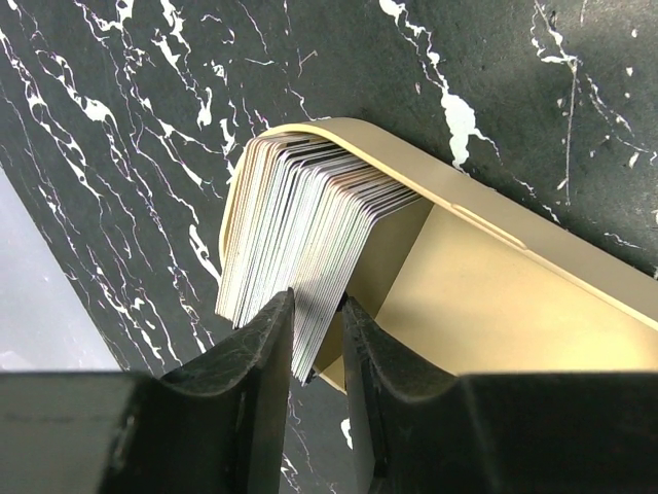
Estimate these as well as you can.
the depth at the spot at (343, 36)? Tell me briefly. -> The spot at (343, 36) sits about 6.5 inches away.
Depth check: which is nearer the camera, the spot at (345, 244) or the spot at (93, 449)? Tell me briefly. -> The spot at (93, 449), it seems.
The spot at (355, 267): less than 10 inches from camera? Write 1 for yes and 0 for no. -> 1
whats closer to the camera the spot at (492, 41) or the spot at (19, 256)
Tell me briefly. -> I'd say the spot at (492, 41).
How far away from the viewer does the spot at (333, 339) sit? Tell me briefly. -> 6.3 inches.
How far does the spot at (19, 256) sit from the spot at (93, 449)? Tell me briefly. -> 17.7 inches
